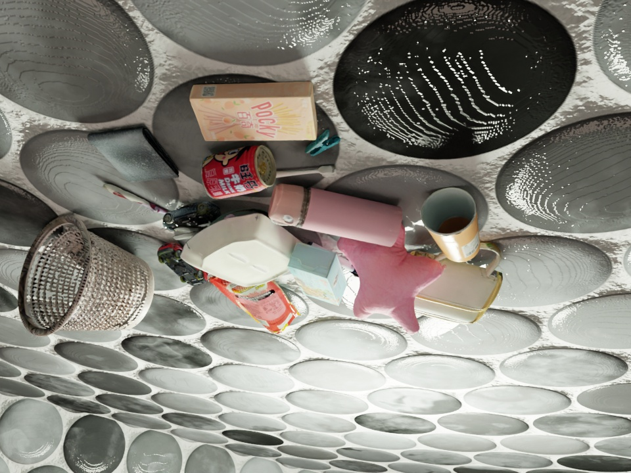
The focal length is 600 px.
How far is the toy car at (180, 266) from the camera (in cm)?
118.1
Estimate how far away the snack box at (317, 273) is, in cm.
109.1
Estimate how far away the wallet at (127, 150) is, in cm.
92.1
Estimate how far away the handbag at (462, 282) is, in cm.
104.4
